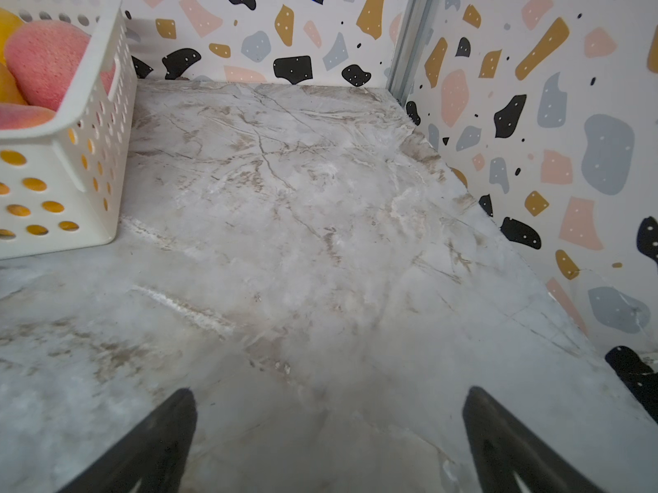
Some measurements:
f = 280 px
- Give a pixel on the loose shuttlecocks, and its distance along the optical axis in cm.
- I can't spot any loose shuttlecocks.
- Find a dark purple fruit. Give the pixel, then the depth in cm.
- I don't see the dark purple fruit anywhere in the frame.
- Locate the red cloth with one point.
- No red cloth in view, so I can't say.
